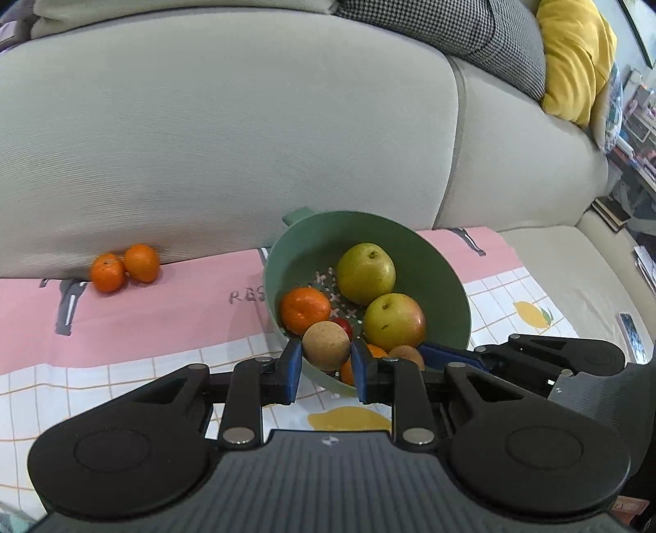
Which one is closer to the lens, the spot at (420, 479) or the spot at (374, 102), in this image?
1. the spot at (374, 102)
2. the spot at (420, 479)
2

Report the depth value at the spot at (436, 285).
1. 17.4 centimeters
2. 31.4 centimeters
2

Is the spot at (438, 113) in front of the spot at (204, 476), as seen from the camera?
1. No
2. Yes
1

Estimate how far from the lens the spot at (326, 61) is.
1. 16.2 centimeters
2. 28.2 centimeters
2

